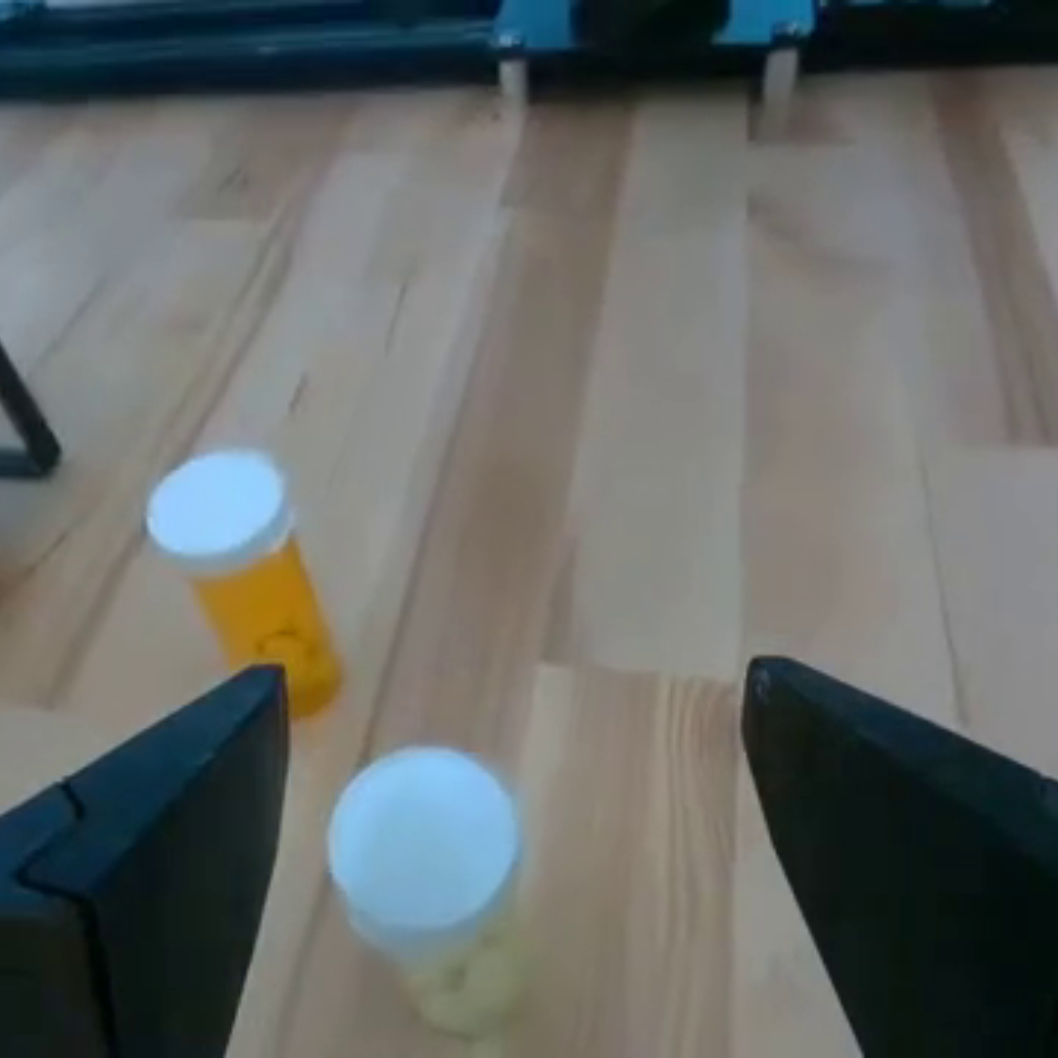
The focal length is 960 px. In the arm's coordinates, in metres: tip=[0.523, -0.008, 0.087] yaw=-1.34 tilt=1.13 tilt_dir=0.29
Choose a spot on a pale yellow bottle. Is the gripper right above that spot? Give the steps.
Pale yellow bottle: pixel (430, 877)
Spot straight below the gripper: (525, 821)
Offset right in the picture: about -0.013 m
Offset up in the picture: about -0.007 m
Picture right, in the arm's axes = (cos(yaw), sin(yaw)) = (cos(-1.34), sin(-1.34)) = (0.229, -0.973)
Picture up, in the arm's axes = (-sin(yaw), cos(yaw)) = (0.973, 0.229)
Move = offset right * picture right + offset up * picture up = -0.013 * (0.229, -0.973) + (-0.007) * (0.973, 0.229) = (-0.010, 0.011) m
New position = tip + move = (0.523, -0.008) + (-0.010, 0.011) = (0.513, 0.003) m
Length of the move = sqrt((-0.010)^2 + 0.011^2) = 0.015 m
Lined up (within 0.02 m)? 0.015 < 0.02, so yes
